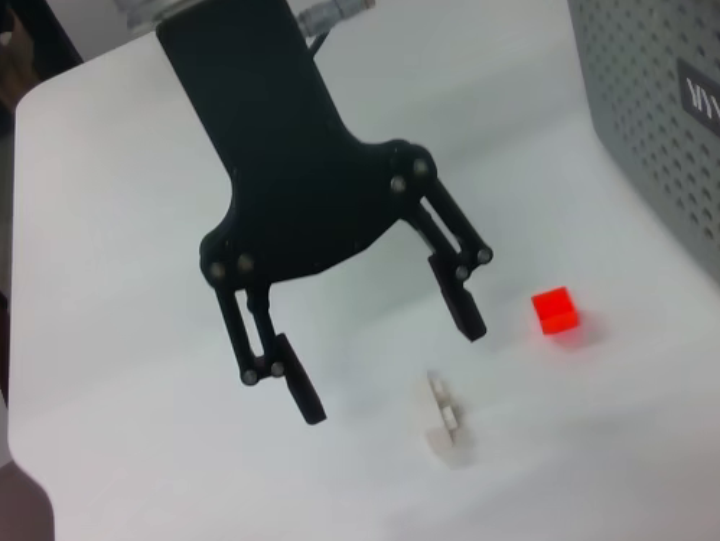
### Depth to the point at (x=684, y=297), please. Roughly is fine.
Around 37 cm.

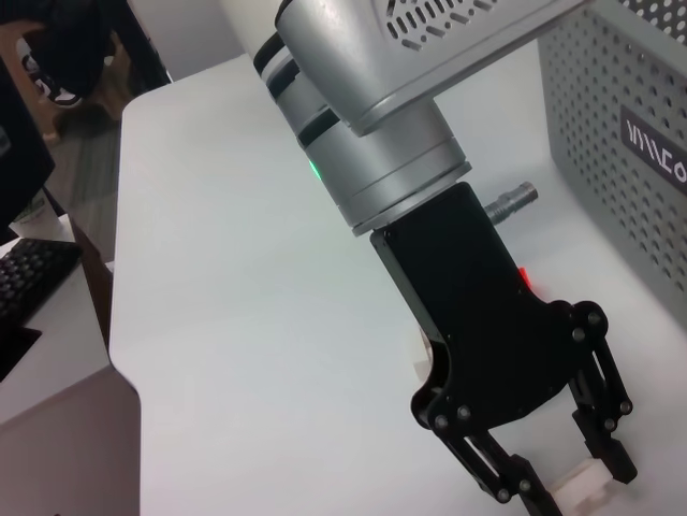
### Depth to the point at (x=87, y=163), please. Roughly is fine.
Around 252 cm.

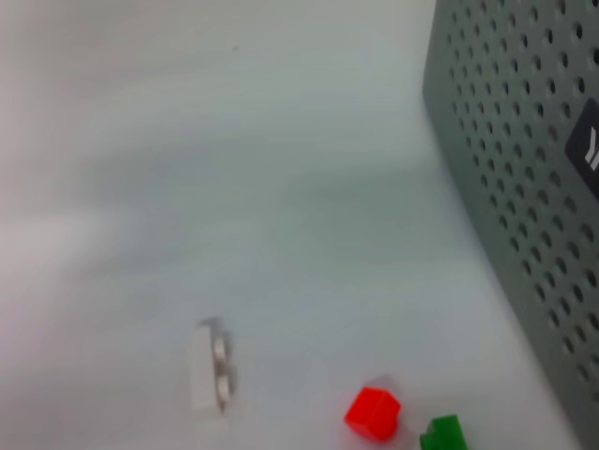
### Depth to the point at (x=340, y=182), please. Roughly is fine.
Around 28 cm.

